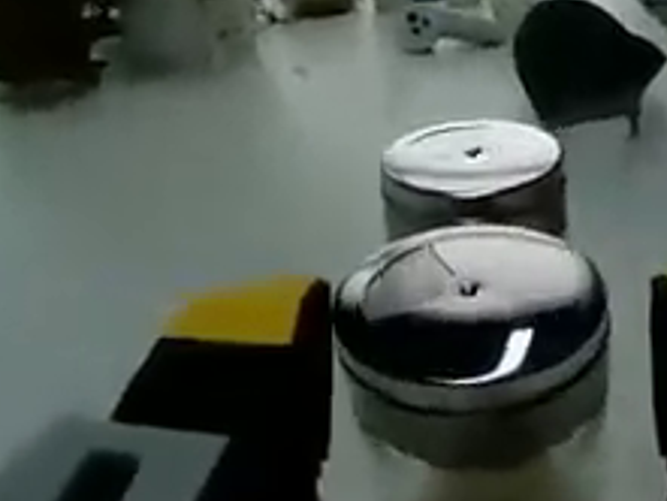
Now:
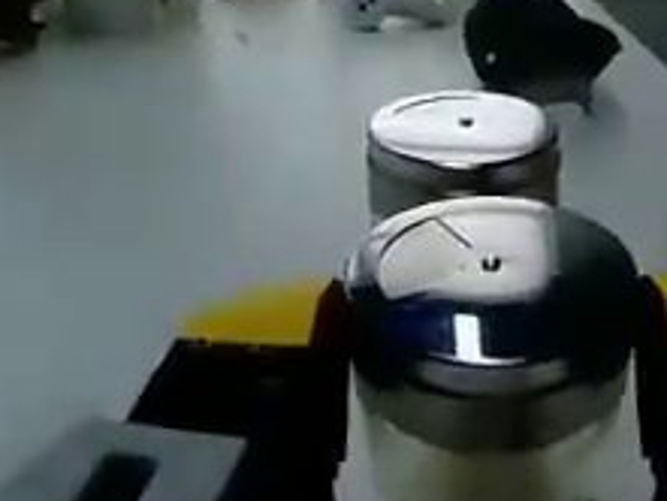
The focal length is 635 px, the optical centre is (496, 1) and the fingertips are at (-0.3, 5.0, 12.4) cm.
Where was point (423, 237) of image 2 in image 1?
[411, 264]
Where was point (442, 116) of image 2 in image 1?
[452, 146]
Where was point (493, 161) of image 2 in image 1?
[496, 189]
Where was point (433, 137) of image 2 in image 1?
[442, 167]
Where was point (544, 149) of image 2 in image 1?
[548, 175]
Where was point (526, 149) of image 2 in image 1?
[530, 176]
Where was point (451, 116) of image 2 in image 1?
[461, 146]
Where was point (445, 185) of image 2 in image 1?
[453, 212]
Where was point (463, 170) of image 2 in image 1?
[468, 199]
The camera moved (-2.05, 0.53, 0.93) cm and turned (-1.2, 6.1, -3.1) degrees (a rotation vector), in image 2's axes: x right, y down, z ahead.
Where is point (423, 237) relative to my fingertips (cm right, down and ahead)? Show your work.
Same point in image 1: (411, 264)
Lens distortion: significant, but it mostly cancels in the depth
Without the rotation = (411, 264) rotated by (1.2, -6.1, 3.1) degrees = (328, 247)
Parallax in x = 328 - 423 = -95 px
Pixels from centre = 328 - 496 = -168 px
Depth = (focal length · move right - pixels from centre · move ahead) / parallax = (635 · (-2.05) - (-168) · 0.93) / (-95) = (-1301.75 - (-156.24)) / (-95) = -1145.51 / (-95) = 12.1 cm
Right of the camera ≈ -1.5 cm
Down from the camera ≈ 4.7 cm
From the fingertips = (right, down, depth) - fingertips = (-1.5, 4.7, 12.1) - (-0.3, 5.0, 12.4) = (-1.2, -0.3, -0.3) cm
Would closing now pinch that exact spot? yes
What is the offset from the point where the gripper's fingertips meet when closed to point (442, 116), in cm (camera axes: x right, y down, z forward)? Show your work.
Same point in image 1: (452, 146)
Lens distortion: small
Without the rotation = (452, 146) rotated by (1.2, -6.1, 3.1) degrees = (376, 130)
Parallax in x = 376 - 442 = -66 px
Pixels from centre = 376 - 496 = -120 px
Depth = (focal length · move right - pixels from centre · move ahead) / parallax = (635 · (-2.05) - (-120) · 0.93) / (-66) = (-1301.75 - (-111.6)) / (-66) = -1190.15 / (-66) = 18.0 cm
Right of the camera = (x - centre x) · depth / focal length = (442 - 496) · 18.0 / 635 = -1.5 cm
Down from the camera = (y - centre y) · depth / focal length = (116 - 1) · 18.0 / 635 = 3.3 cm
From the fingertips = (right, down, depth) - fingertips = (-1.5, 3.3, 18.0) - (-0.3, 5.0, 12.4) = (-1.2, -1.7, 5.6) cm
Would closing now pinch that exact spot? no
